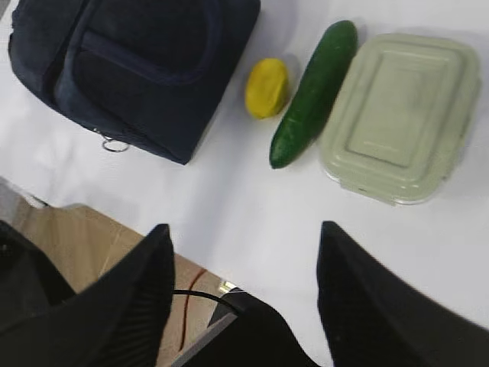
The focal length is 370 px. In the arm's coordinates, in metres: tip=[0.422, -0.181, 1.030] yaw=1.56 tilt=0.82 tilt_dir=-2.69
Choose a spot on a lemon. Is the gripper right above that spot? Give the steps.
Lemon: pixel (265, 87)
Where the gripper would land: (359, 268)
Offset right in the picture ≈ -0.075 m
Offset up in the picture ≈ 0.187 m
Picture right, in the arm's axes = (cos(yaw), sin(yaw)) = (cos(1.56), sin(1.56)) = (0.011, 1.000)
Picture up, in the arm's axes = (-sin(yaw), cos(yaw)) = (-1.000, 0.011)
Move = offset right × picture right + offset up × picture up = -0.075 × (0.011, 1.000) + 0.187 × (-1.000, 0.011) = (-0.188, -0.073) m
New position = tip + move = (0.422, -0.181) + (-0.188, -0.073) = (0.234, -0.254) m
Distance to move = √((-0.188)² + (-0.073)²) = 0.202 m
Lined up (within 0.02 m)? 0.202 ≥ 0.02, so no
